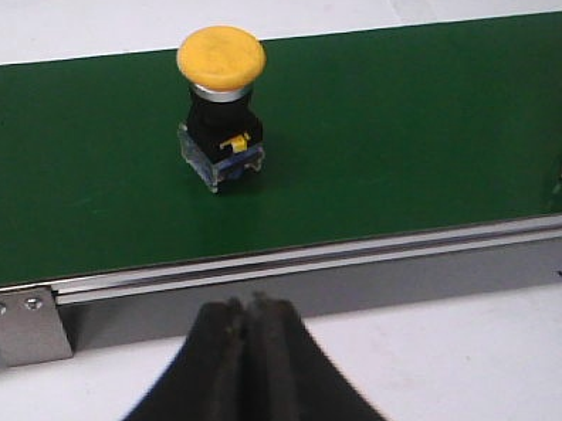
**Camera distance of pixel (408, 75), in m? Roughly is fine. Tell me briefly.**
From where the picture was taken, pixel (408, 75) is about 0.40 meters away.

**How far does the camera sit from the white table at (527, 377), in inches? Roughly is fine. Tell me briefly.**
From where the picture was taken, the white table at (527, 377) is about 15 inches away.

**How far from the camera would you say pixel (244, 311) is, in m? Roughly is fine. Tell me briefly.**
The z-distance from the camera to pixel (244, 311) is 0.12 meters.

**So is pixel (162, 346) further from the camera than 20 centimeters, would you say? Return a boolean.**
true

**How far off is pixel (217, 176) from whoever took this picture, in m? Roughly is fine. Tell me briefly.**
The camera sees pixel (217, 176) at a depth of 0.33 meters.

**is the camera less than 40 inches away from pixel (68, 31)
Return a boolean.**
true

